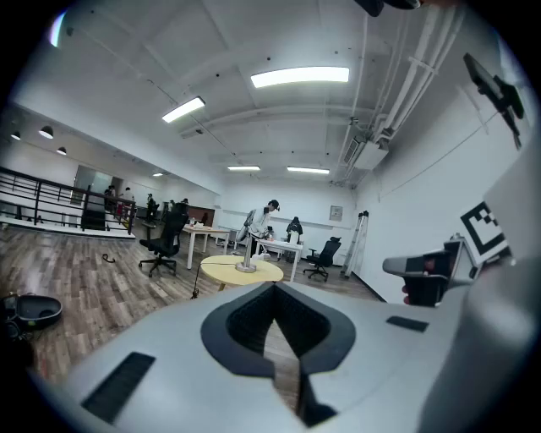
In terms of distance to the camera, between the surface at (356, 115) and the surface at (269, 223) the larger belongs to the surface at (269, 223).
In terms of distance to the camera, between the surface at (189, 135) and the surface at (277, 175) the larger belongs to the surface at (277, 175).
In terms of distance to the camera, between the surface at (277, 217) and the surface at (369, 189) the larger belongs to the surface at (277, 217).
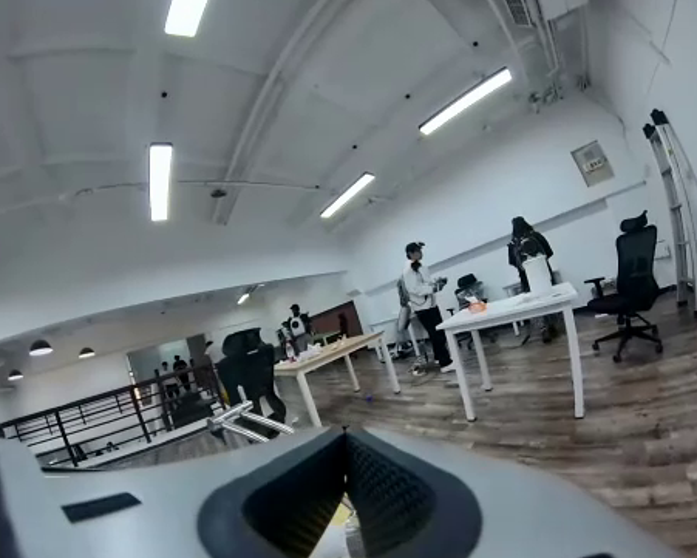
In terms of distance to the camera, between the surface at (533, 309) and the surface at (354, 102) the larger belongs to the surface at (354, 102).
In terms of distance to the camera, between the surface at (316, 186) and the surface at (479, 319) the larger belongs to the surface at (316, 186).
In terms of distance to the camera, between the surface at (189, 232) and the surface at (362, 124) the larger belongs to the surface at (189, 232).
